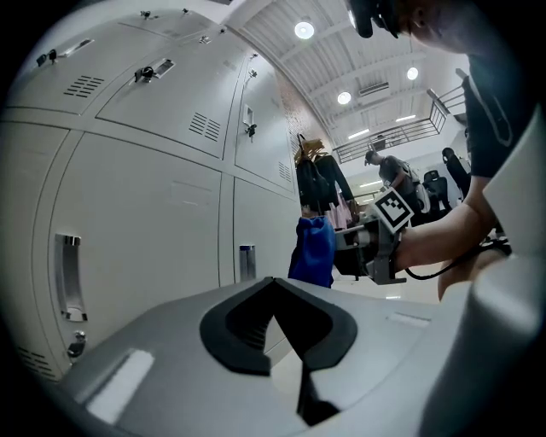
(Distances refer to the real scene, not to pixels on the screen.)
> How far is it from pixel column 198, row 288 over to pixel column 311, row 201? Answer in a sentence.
It comes to 124.9 centimetres.
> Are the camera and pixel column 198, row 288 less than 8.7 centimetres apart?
Nope
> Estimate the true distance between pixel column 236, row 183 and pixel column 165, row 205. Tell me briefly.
About 14.9 centimetres.
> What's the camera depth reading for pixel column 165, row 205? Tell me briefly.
15.7 centimetres, roughly.
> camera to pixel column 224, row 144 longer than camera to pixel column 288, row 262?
Nope
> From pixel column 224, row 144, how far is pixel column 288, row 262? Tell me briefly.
About 34.4 centimetres.
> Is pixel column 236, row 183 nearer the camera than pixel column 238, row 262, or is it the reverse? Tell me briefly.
Pixel column 238, row 262, I think.
